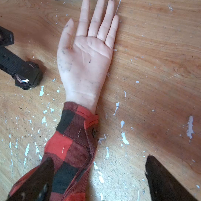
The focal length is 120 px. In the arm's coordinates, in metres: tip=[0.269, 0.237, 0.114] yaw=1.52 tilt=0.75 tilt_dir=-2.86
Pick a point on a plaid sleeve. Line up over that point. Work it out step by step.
Plaid sleeve: at (68, 144)
Spot straight below the gripper: (119, 144)
Offset right in the picture: about -0.057 m
Offset up in the picture: about 0.004 m
Picture right, in the arm's axes = (cos(yaw), sin(yaw)) = (cos(1.52), sin(1.52)) = (0.051, 0.999)
Picture up, in the arm's axes = (-sin(yaw), cos(yaw)) = (-0.999, 0.051)
Move = offset right * picture right + offset up * picture up = -0.057 * (0.051, 0.999) + 0.004 * (-0.999, 0.051) = (-0.007, -0.057) m
New position = tip + move = (0.269, 0.237) + (-0.007, -0.057) = (0.262, 0.180) m
Length of the move = sqrt((-0.007)^2 + (-0.057)^2) = 0.057 m
Lined up before moving (within 0.02 m)? 0.057 >= 0.02, so no
